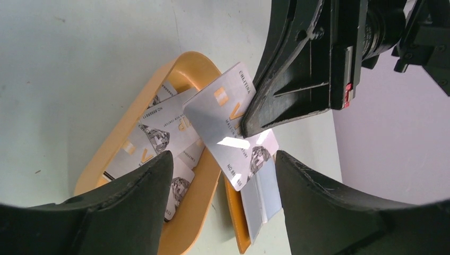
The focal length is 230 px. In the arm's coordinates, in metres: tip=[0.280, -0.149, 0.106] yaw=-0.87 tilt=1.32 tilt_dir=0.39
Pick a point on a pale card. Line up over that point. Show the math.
Pale card: at (216, 107)
Where the gripper would land: (212, 157)
Gap right in the picture: about -0.010 m
Gap up in the picture: about 0.030 m
Picture right, in the arm's axes = (cos(yaw), sin(yaw)) = (cos(-0.87), sin(-0.87)) = (0.645, -0.764)
Picture up, in the arm's axes = (-sin(yaw), cos(yaw)) = (0.764, 0.645)
Move = gap right * picture right + gap up * picture up = -0.010 * (0.645, -0.764) + 0.030 * (0.764, 0.645) = (0.016, 0.027) m
Target = tip + move = (0.280, -0.149) + (0.016, 0.027) = (0.296, -0.122) m
Length of the move = sqrt(0.016^2 + 0.027^2) = 0.031 m
Lined up to begin with (within 0.02 m)? 0.031 >= 0.02, so no
